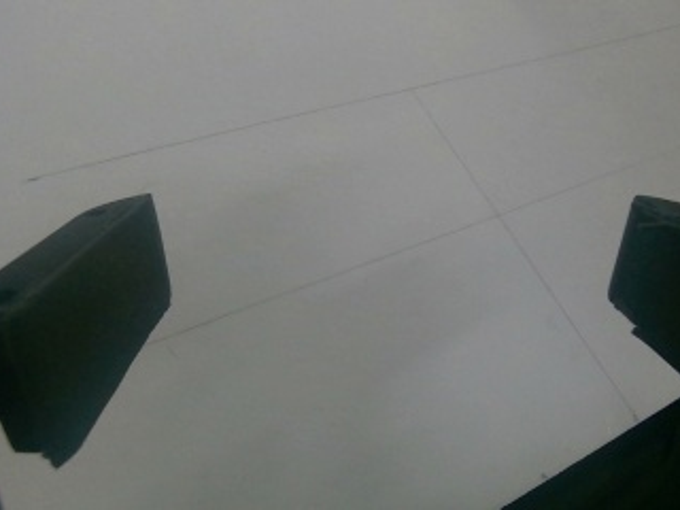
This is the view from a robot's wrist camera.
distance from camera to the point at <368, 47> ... 277 millimeters
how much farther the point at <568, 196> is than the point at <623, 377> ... 45 millimeters
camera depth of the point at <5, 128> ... 218 millimeters
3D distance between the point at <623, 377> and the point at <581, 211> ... 87 millimeters
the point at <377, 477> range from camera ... 165 millimeters
